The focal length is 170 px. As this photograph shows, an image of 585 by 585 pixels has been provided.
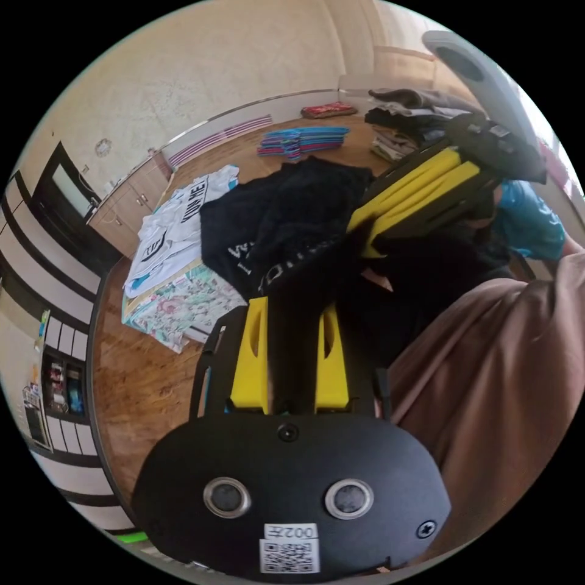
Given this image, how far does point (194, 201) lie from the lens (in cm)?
66.9

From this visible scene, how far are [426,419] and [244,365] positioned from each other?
14.4 cm

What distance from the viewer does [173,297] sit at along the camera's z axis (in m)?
0.50

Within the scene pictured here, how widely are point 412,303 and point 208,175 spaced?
3.702ft

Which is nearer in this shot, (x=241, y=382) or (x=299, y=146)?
(x=241, y=382)

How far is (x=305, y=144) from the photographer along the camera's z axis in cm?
66.4

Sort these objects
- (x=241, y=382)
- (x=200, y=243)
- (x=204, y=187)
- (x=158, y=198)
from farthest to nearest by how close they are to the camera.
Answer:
(x=158, y=198), (x=204, y=187), (x=200, y=243), (x=241, y=382)

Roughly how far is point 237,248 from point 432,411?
492mm

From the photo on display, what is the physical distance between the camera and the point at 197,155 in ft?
4.67

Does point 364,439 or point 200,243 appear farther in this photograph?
point 200,243

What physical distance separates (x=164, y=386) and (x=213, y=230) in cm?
116.3

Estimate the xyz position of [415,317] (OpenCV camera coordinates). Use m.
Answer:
(0.137, 0.023, 0.168)

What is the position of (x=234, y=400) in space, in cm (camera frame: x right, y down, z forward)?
(-2.5, 4.2, 6.0)

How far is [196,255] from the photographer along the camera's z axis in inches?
18.11

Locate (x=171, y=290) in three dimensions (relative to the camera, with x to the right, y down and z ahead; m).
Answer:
(-0.409, -0.024, 0.481)

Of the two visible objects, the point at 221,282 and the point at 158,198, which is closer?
the point at 221,282

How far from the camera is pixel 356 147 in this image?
67.5cm

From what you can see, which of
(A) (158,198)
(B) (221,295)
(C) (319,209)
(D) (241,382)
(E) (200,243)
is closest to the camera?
(D) (241,382)

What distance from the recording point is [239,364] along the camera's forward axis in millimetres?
74

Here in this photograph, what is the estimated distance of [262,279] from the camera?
0.989ft

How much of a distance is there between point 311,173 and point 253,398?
58.3cm

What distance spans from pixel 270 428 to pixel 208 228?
20.75 inches

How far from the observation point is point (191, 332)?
0.78 metres
